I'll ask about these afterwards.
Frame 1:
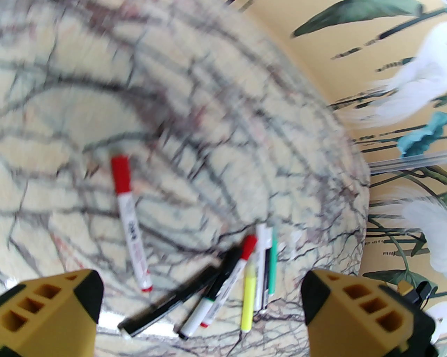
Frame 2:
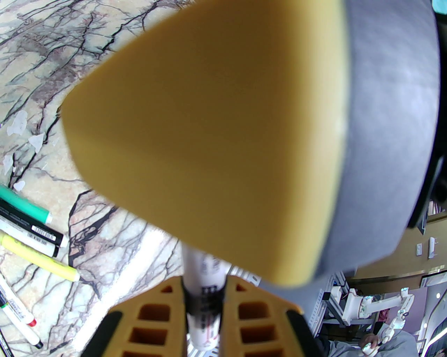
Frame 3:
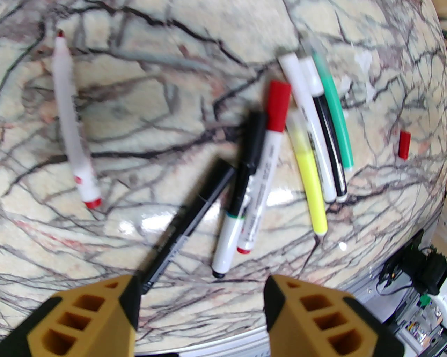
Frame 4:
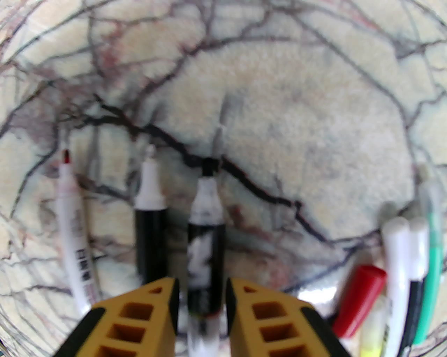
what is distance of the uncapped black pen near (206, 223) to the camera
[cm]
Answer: 8.7 centimeters
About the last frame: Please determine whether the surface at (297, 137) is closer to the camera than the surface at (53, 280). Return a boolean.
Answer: true
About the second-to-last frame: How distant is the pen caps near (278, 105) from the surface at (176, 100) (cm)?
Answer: 7.2 centimeters
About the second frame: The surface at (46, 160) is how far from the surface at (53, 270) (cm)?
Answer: 12.4 centimeters
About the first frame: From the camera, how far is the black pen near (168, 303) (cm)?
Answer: 22.7 centimeters
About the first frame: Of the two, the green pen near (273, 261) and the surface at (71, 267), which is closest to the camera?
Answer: the surface at (71, 267)
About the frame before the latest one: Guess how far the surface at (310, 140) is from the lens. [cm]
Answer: 17.6 centimeters
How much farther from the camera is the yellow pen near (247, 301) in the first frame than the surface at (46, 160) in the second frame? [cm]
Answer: 7.1 centimeters
